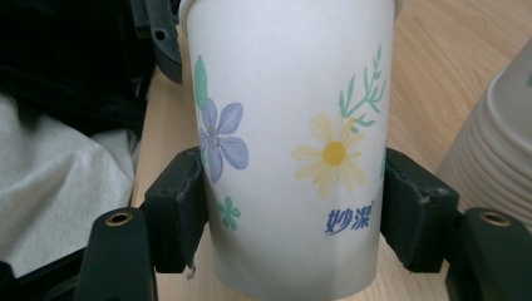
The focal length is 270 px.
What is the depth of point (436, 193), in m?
0.07
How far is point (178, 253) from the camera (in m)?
0.07
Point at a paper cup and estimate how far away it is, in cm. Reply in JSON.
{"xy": [290, 58], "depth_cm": 6.2}
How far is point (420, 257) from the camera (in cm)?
7.1
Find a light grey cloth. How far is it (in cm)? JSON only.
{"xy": [67, 172], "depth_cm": 22.7}
